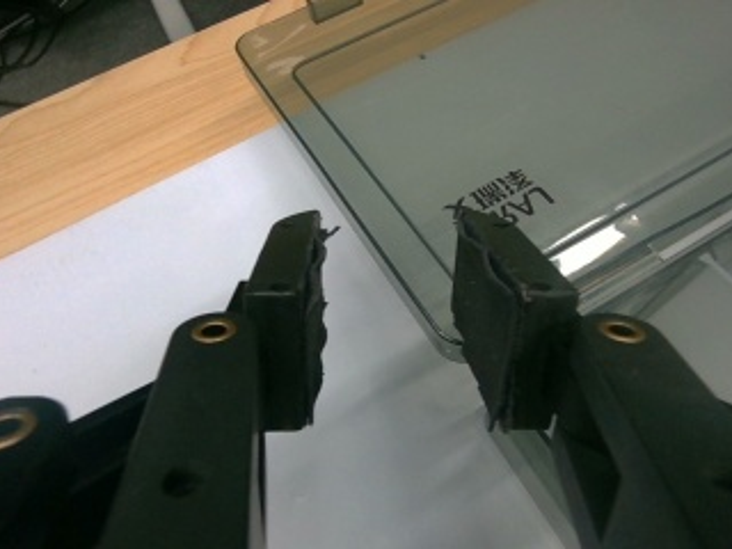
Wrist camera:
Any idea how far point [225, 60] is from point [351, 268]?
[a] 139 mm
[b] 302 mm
a
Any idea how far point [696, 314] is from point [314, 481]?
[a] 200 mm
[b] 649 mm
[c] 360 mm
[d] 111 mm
d
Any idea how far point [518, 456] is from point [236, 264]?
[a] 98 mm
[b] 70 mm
a
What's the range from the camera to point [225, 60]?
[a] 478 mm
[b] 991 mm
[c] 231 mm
c
